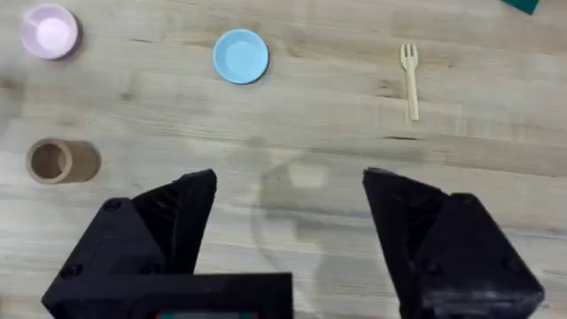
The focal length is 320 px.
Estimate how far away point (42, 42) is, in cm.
46.2
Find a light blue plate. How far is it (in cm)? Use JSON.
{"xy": [241, 56], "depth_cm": 47.0}
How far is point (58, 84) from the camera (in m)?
0.465
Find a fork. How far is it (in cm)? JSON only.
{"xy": [408, 52], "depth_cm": 48.1}
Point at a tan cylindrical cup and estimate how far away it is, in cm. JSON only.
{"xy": [62, 160], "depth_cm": 44.1}
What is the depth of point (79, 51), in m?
0.468
